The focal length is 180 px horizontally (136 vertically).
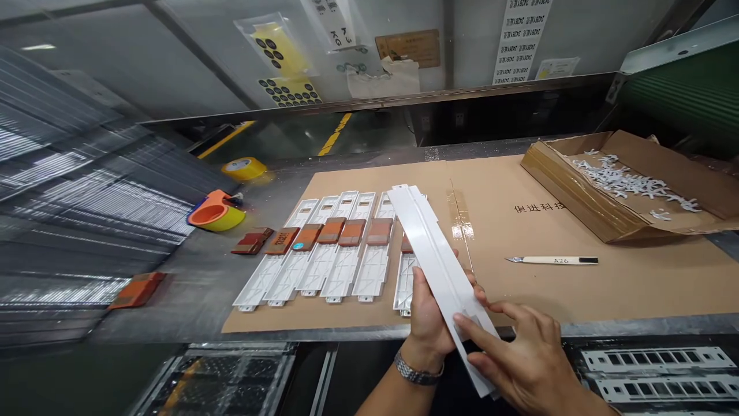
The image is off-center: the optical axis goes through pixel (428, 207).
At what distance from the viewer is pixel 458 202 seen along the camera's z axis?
460mm

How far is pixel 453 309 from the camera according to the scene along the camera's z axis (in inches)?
8.37

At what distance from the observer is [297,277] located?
37.2 centimetres

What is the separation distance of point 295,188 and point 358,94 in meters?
0.41

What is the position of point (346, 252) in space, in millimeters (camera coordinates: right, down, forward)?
(-177, 128, 394)

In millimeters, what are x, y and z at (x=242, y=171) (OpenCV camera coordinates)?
(-645, -164, 633)

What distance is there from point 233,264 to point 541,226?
2.298 feet

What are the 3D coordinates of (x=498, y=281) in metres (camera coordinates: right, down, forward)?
(0.123, 0.172, 0.326)

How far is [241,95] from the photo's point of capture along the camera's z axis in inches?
19.83

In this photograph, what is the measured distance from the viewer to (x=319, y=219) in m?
0.47

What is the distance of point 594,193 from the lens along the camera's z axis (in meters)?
0.35

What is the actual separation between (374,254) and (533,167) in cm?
49.3

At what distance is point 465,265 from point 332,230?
30.9 centimetres

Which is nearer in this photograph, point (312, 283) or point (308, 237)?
point (312, 283)

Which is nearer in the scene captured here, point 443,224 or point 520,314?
point 520,314

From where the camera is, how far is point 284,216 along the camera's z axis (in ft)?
1.66

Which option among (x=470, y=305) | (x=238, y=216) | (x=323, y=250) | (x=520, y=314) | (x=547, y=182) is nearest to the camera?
(x=520, y=314)

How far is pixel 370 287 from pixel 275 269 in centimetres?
22.7

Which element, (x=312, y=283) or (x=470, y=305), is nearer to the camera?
(x=470, y=305)

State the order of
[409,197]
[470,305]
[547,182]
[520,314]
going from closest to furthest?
1. [520,314]
2. [470,305]
3. [409,197]
4. [547,182]

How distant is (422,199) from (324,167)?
0.55 meters

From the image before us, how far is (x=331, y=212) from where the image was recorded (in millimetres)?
479

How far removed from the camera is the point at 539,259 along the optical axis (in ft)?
1.13
